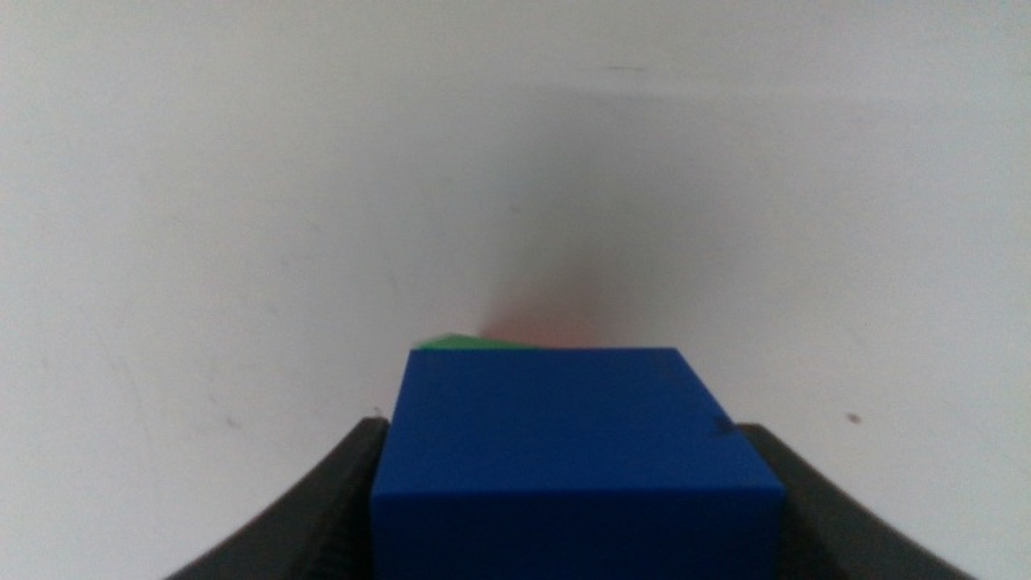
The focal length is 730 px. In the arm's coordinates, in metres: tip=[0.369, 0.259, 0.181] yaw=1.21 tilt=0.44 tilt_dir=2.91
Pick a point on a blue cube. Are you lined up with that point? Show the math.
Blue cube: at (574, 469)
Going straight down, the gripper lands at: (549, 490)
Gap right in the picture ≈ 0.005 m
Gap up in the picture ≈ 0.005 m
Picture right, in the arm's axes = (cos(yaw), sin(yaw)) = (cos(1.21), sin(1.21)) = (0.353, 0.936)
Picture up, in the arm's axes = (-sin(yaw), cos(yaw)) = (-0.936, 0.353)
Move = gap right × picture right + gap up × picture up = 0.005 × (0.353, 0.936) + 0.005 × (-0.936, 0.353) = (-0.003, 0.006) m
New position = tip + move = (0.369, 0.259) + (-0.003, 0.006) = (0.366, 0.265) m
Length of the move = √((-0.003)² + 0.006²) = 0.007 m
Lined up (within 0.02 m)? 0.007 < 0.02, so yes
